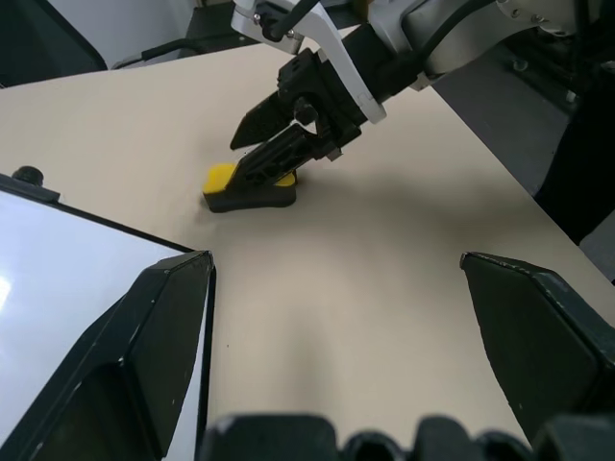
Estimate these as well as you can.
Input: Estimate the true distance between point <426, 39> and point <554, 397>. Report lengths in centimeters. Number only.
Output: 22.7
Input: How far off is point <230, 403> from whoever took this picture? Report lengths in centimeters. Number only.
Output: 20.8
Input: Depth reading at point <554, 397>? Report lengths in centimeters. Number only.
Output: 6.7
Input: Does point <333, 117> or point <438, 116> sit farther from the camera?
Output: point <438, 116>
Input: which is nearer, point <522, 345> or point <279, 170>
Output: point <522, 345>
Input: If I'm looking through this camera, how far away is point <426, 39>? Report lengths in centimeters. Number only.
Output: 23.4
